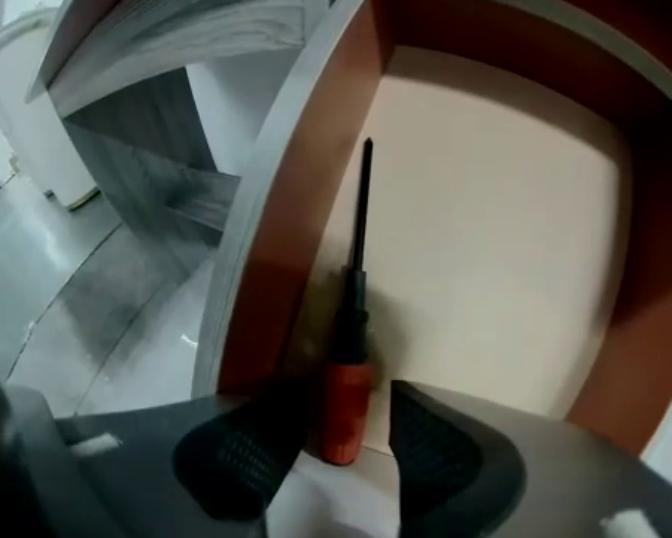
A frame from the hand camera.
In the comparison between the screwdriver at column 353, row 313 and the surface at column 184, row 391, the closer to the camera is the screwdriver at column 353, row 313.
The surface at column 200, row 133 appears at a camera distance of six hundred two millimetres.
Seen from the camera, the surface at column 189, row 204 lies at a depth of five hundred seventy-nine millimetres.
